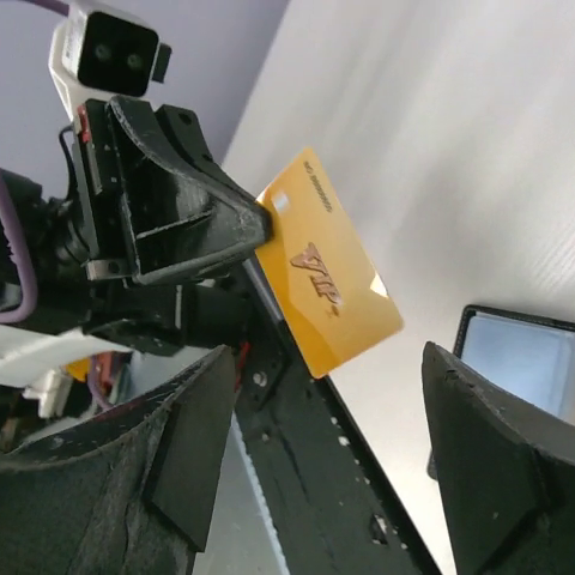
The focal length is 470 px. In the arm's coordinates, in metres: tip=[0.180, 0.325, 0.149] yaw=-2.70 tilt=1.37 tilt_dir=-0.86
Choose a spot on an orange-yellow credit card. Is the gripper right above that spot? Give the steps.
Orange-yellow credit card: pixel (339, 310)
Where the gripper would land: (543, 393)
Gap right in the picture: about -0.020 m
Gap up in the picture: about 0.024 m
Picture right, in the arm's axes = (cos(yaw), sin(yaw)) = (cos(-2.70), sin(-2.70)) = (-0.904, -0.427)
Picture up, in the arm's axes = (-sin(yaw), cos(yaw)) = (0.427, -0.904)
Move = gap right * picture right + gap up * picture up = -0.020 * (-0.904, -0.427) + 0.024 * (0.427, -0.904) = (0.028, -0.013) m
Goal = tip + move = (0.180, 0.325) + (0.028, -0.013) = (0.208, 0.312) m
Length of the move = sqrt(0.028^2 + (-0.013)^2) = 0.031 m
Lined up (within 0.02 m)? 0.031 >= 0.02, so no
